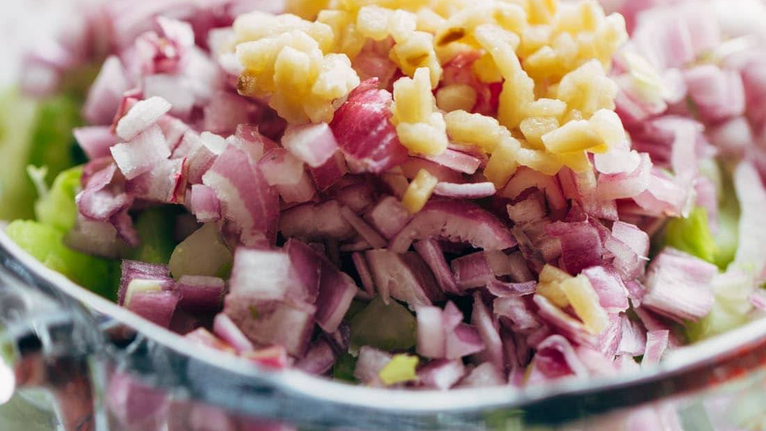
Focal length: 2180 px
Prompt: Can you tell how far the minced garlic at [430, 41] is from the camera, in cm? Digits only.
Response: 32.6

